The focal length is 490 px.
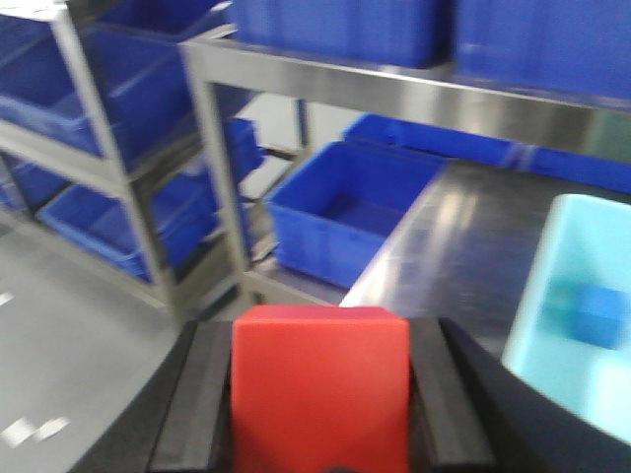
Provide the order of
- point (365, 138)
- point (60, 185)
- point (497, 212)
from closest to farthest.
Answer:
point (497, 212)
point (365, 138)
point (60, 185)

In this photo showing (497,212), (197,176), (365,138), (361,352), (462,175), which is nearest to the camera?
(361,352)

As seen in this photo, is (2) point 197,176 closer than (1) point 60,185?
Yes

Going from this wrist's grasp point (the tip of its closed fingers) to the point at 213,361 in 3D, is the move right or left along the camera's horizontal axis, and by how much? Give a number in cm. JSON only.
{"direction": "left", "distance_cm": 1.9}

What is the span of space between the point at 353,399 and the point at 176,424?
0.097ft

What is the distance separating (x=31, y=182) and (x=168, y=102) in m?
0.726

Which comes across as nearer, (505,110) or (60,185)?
(505,110)

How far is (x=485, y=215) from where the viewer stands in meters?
0.563

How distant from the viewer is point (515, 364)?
0.297 m

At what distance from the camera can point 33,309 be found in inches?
60.93

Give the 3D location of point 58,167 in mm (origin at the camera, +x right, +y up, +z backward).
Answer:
(-657, 134, -1258)

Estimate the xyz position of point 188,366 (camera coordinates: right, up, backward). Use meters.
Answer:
(-0.024, -0.028, -0.092)

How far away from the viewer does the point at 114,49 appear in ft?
4.418

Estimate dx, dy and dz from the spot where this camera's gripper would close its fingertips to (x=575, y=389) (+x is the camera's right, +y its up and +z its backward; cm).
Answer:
(19.5, -9.8, -24.8)

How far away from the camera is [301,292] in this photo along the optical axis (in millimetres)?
1021

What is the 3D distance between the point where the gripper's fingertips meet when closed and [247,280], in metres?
0.976

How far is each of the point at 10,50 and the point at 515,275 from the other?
1.490 meters

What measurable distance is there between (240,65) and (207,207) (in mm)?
739

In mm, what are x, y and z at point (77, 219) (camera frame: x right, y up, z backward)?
(-745, 0, -1537)

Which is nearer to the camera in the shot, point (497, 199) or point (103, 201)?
point (497, 199)

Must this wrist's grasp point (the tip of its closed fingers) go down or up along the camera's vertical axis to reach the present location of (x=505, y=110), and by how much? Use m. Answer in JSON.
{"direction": "up", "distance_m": 0.163}

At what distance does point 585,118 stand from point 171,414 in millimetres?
598

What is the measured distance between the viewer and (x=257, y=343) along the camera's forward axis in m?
0.087

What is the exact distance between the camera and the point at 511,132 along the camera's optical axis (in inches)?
23.96

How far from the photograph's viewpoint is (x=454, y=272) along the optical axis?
494 millimetres

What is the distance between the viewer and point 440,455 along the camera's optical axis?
0.070 m

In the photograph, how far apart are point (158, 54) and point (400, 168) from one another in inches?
26.02
